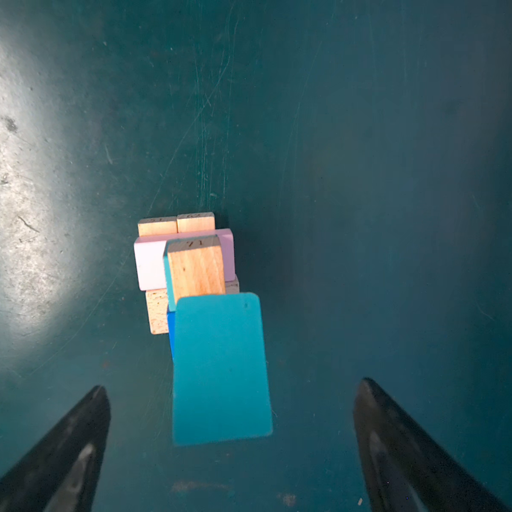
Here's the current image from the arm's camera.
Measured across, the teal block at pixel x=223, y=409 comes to 3 centimeters.
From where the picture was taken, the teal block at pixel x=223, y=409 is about 10 centimeters away.
